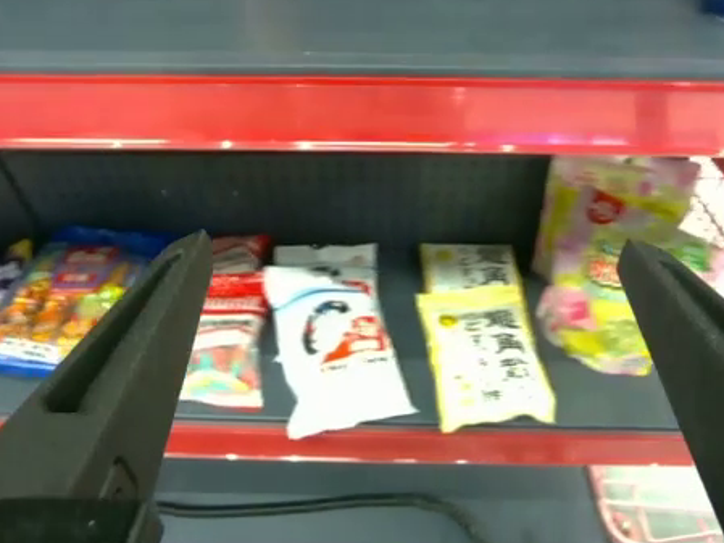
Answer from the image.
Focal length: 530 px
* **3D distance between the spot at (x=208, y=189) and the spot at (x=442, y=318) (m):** 0.296
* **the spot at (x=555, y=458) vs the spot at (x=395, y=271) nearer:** spot at (x=555, y=458)
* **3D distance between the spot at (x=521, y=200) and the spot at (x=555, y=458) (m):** 0.275
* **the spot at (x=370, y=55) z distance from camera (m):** 0.260
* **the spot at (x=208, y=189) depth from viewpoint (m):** 0.605
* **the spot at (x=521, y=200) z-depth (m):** 0.597
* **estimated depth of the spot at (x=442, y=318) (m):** 0.558
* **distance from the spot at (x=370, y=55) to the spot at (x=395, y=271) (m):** 0.379
